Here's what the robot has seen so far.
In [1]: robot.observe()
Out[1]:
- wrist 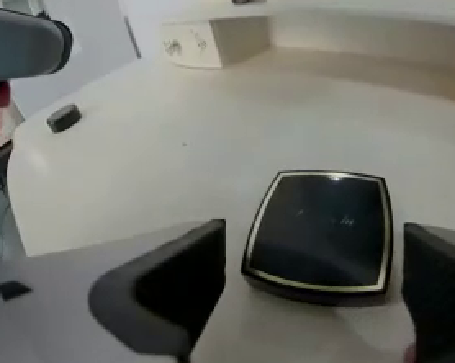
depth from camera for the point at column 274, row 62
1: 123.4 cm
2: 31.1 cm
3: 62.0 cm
2
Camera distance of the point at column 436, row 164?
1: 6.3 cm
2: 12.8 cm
2
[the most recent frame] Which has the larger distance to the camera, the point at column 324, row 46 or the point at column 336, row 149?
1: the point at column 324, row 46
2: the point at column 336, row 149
1
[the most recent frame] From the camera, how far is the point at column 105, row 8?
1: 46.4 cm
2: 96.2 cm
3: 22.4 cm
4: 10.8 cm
2
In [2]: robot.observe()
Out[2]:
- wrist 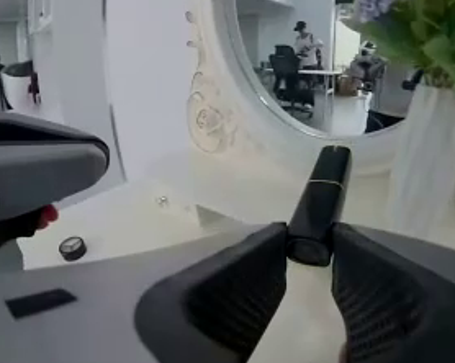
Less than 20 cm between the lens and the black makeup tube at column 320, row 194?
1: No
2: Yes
2
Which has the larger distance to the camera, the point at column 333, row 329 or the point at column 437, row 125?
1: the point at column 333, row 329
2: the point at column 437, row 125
1
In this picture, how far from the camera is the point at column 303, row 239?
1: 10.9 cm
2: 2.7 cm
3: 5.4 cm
1
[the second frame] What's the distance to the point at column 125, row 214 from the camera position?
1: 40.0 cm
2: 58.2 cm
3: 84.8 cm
2
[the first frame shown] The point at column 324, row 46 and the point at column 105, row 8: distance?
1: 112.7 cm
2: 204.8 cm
1
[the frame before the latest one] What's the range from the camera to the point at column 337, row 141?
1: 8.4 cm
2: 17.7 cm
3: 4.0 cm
2
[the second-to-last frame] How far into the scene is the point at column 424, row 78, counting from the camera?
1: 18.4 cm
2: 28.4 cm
1
